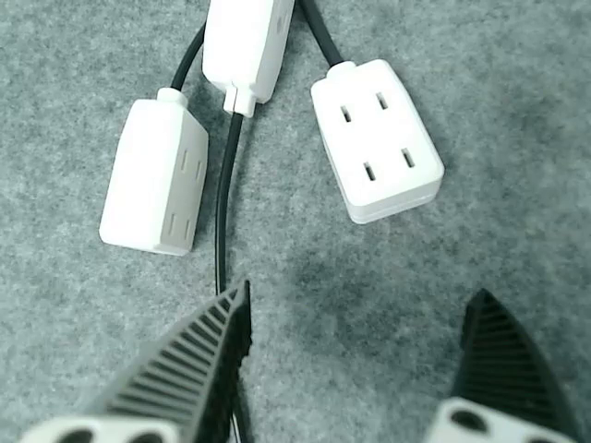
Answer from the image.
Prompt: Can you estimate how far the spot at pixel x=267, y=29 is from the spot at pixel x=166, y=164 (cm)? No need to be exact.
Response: That's roughly 5 centimeters.

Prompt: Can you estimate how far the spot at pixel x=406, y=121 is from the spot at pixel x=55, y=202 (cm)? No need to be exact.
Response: That's roughly 14 centimeters.

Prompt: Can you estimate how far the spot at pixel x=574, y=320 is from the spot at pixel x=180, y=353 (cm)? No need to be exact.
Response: That's roughly 13 centimeters.

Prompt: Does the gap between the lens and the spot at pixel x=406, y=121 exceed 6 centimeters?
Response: Yes

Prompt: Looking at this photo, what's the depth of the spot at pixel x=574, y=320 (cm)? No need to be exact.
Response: 14 centimeters from the camera.

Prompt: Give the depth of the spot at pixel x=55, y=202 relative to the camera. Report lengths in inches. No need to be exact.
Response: Looks like 7 inches.

